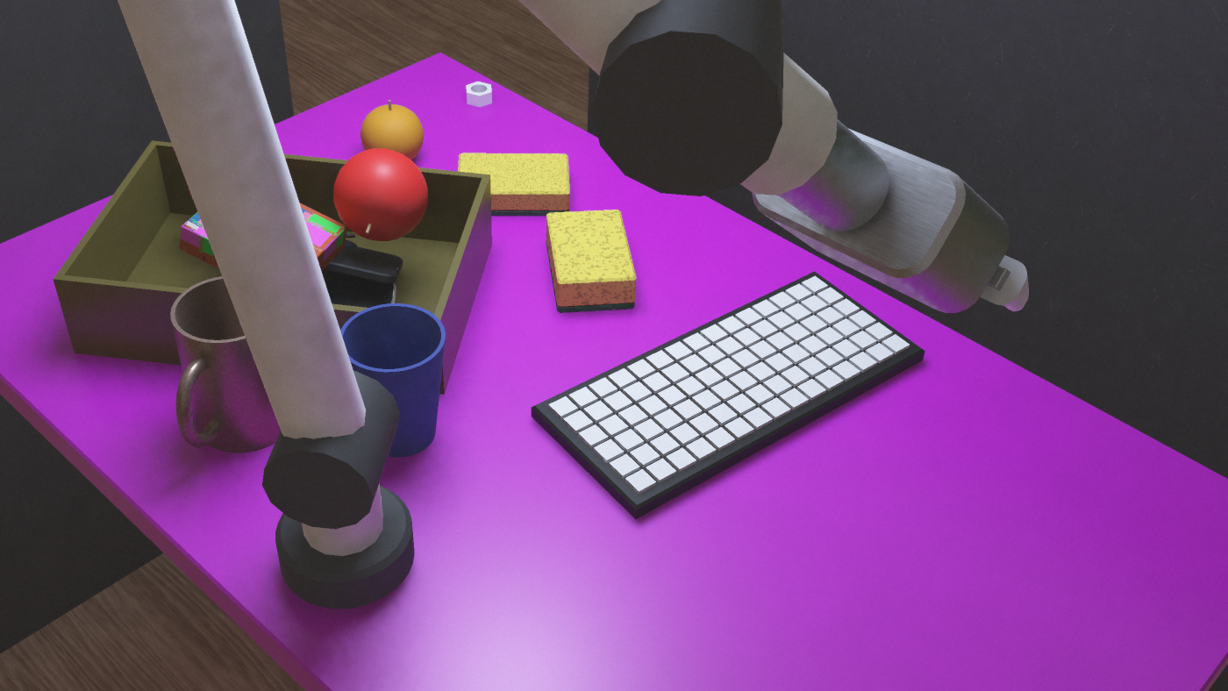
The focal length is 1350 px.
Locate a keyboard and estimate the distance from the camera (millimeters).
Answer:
(724, 391), 1051 millimeters

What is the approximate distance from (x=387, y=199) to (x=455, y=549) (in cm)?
29.7

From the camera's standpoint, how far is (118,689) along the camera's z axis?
182.3cm

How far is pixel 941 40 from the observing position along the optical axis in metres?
1.32

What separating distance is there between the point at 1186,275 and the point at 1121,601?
0.44 metres

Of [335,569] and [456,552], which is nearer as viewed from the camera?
[335,569]

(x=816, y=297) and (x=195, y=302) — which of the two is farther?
(x=816, y=297)

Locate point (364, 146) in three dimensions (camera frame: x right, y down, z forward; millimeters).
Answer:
(-236, -188, 1282)

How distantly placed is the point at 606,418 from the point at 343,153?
456 millimetres

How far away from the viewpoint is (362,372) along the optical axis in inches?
37.09

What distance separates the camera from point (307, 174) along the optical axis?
46.39 inches

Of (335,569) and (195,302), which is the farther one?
(195,302)

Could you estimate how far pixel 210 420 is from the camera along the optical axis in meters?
0.98

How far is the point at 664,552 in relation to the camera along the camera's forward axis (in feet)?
3.11

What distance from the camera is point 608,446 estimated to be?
100.0cm

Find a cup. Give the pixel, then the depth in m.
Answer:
[401, 347], 1.011 m

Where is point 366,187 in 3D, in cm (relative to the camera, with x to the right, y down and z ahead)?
(-19.6, -12.5, 107.0)

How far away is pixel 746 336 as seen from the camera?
3.619 ft

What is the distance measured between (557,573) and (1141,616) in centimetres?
39.9
